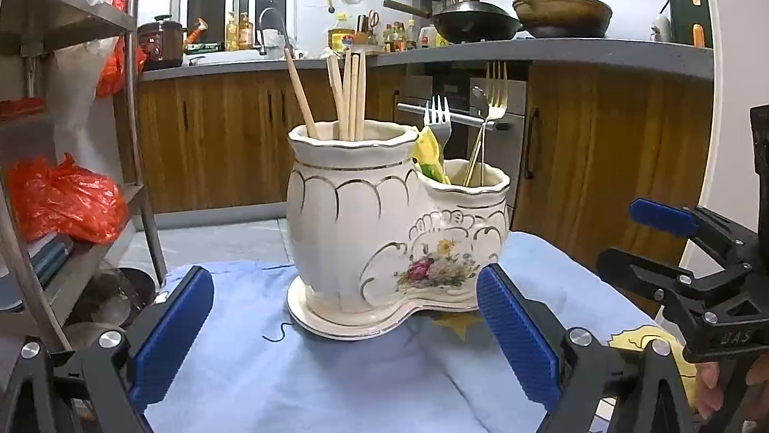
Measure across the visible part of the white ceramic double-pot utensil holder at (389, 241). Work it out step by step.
Actual size ≈ 14.3 cm
Opposite edges: (398, 124), (398, 324)
Size in the image = 324 − 124 = 200 px
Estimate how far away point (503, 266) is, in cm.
30.9
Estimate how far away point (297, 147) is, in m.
0.191
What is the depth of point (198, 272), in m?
0.103
